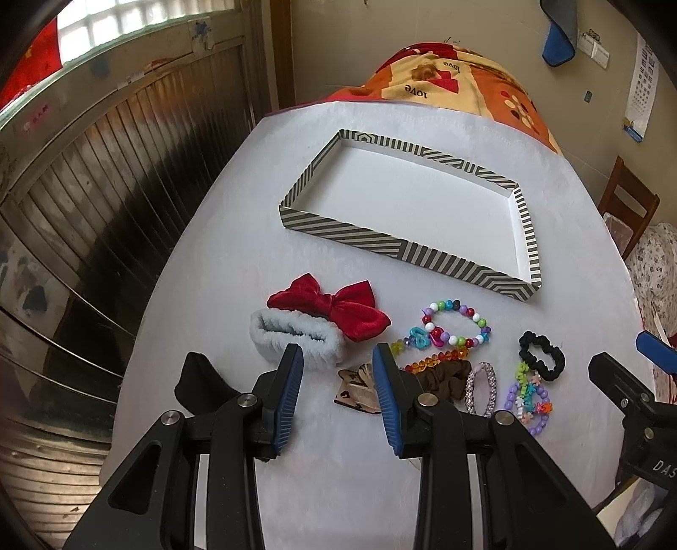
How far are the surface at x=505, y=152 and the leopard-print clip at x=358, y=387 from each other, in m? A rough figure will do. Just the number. 0.53
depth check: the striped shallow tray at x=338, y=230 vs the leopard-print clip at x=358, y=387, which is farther striped shallow tray
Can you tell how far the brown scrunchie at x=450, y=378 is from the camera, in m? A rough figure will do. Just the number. 0.21
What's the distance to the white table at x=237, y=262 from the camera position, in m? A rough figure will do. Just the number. 0.29
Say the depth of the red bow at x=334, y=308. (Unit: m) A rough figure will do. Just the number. 0.24
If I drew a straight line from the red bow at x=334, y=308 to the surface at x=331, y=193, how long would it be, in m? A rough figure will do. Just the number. 0.19
